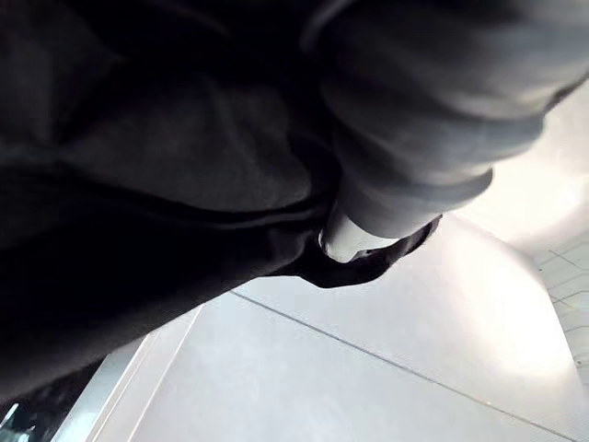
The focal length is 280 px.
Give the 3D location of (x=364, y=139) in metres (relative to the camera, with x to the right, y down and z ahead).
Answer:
(0.018, -0.026, 0.080)

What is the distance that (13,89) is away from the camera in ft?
0.238

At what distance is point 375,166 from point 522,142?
1.45 inches

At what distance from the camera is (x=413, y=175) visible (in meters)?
0.081

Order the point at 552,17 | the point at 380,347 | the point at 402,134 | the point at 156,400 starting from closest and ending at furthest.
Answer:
the point at 552,17 < the point at 402,134 < the point at 156,400 < the point at 380,347

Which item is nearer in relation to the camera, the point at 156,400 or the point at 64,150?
the point at 64,150

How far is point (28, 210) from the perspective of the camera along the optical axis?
0.086 meters

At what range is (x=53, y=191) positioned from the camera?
0.088 m

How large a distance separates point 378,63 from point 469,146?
30 millimetres

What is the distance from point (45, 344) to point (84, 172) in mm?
52

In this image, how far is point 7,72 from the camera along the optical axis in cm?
7.0

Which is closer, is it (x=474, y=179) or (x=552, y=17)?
(x=552, y=17)

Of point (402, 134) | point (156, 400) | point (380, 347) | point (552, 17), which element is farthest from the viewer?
point (380, 347)

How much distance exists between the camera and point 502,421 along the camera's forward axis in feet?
2.844

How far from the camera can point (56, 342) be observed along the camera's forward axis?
80mm

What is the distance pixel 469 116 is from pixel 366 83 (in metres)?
0.025

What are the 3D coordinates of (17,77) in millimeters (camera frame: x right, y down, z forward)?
(-76, -40, 72)

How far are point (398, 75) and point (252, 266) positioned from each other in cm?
6.5

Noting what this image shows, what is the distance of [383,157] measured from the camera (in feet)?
0.263

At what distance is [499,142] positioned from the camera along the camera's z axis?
0.225ft

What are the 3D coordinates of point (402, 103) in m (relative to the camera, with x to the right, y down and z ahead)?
(0.024, -0.030, 0.065)

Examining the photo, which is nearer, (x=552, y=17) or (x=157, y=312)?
(x=552, y=17)
